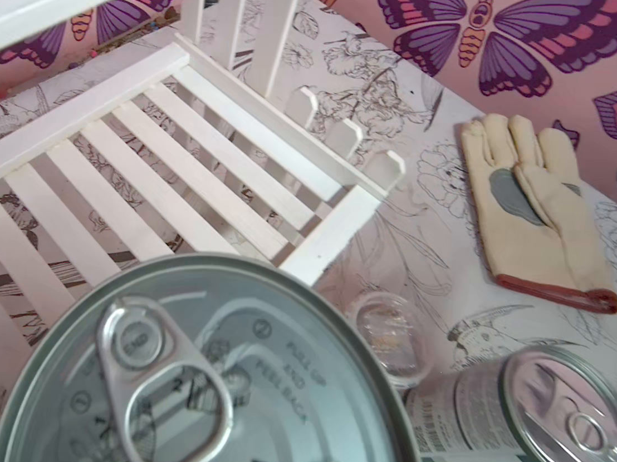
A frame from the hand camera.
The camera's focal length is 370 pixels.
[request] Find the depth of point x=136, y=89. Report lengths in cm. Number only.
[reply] 26.9
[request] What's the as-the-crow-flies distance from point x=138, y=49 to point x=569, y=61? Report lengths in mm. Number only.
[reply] 557
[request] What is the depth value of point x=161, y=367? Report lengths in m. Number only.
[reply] 0.068
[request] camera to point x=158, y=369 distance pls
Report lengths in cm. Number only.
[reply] 6.8
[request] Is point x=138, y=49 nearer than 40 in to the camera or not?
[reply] Yes
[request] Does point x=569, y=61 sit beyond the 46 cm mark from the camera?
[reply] Yes
